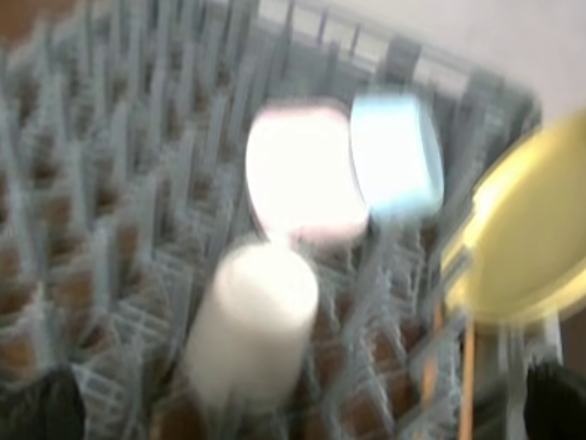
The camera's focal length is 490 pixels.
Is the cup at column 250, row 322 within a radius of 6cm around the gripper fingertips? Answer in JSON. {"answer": false}
